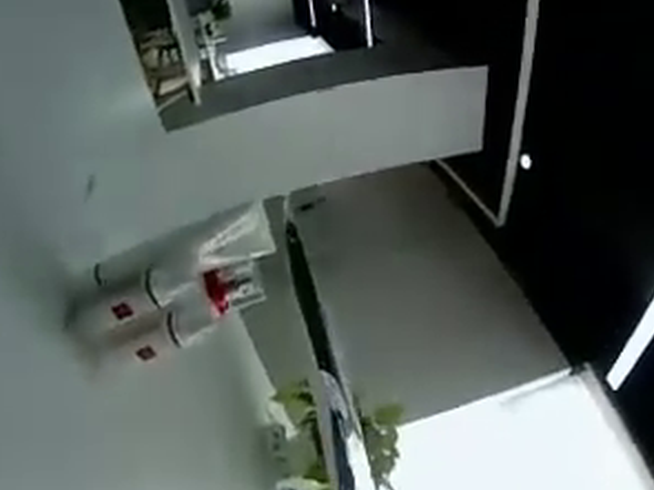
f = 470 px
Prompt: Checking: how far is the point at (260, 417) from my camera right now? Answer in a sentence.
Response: The distance from the camera to the point at (260, 417) is 118.9 centimetres.

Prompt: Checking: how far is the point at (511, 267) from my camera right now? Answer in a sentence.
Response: The distance from the camera to the point at (511, 267) is 330.2 centimetres.

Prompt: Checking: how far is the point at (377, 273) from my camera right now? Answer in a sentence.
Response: The distance from the camera to the point at (377, 273) is 333.5 centimetres.

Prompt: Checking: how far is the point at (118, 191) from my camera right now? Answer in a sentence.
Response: The distance from the camera to the point at (118, 191) is 59.6 centimetres.

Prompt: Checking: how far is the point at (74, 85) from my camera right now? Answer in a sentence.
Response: The distance from the camera to the point at (74, 85) is 50.2 centimetres.

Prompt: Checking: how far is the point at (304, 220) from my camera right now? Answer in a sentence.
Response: The distance from the camera to the point at (304, 220) is 375.5 centimetres.

